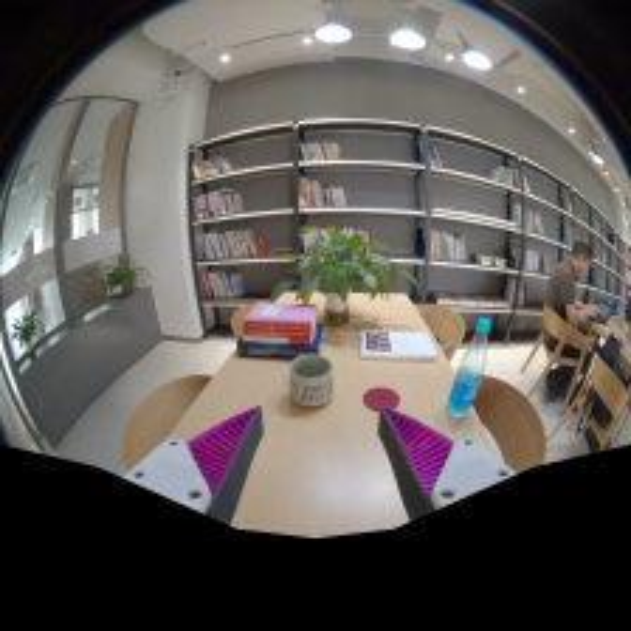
(1) Pixel (254, 404) or pixel (367, 221), which one's closer?
a) pixel (367, 221) b) pixel (254, 404)
Solution: b
(2) Out of pixel (330, 260) and pixel (269, 409), which is closer in?
a) pixel (330, 260) b) pixel (269, 409)
Solution: b
(3) Compared with pixel (240, 277), is pixel (314, 201) closer to the camera?
a) Yes b) No
Solution: a
(4) What depth does the camera see pixel (198, 423) at?
a) 11 in b) 29 in c) 18 in d) 7 in
Solution: c
(5) How far apart, point to point, are pixel (269, 409) and pixel (330, 260)?
a) 78 in b) 41 in c) 22 in
Solution: c
